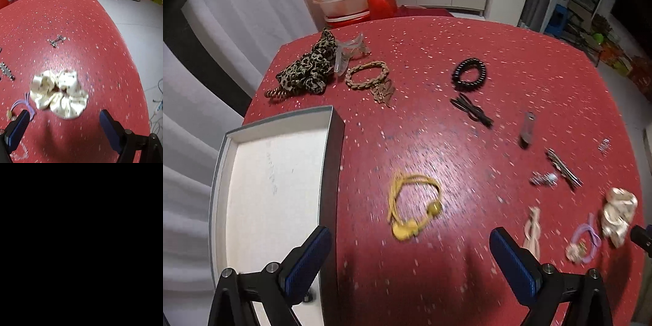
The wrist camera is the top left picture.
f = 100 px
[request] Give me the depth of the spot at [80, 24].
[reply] About 21.8 cm from the camera.
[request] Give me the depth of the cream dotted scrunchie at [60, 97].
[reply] About 15.3 cm from the camera.
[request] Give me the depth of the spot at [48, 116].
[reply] About 16.5 cm from the camera.
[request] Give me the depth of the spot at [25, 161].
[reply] About 13.6 cm from the camera.
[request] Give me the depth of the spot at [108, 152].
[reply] About 15.8 cm from the camera.
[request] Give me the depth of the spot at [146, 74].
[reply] About 82.4 cm from the camera.
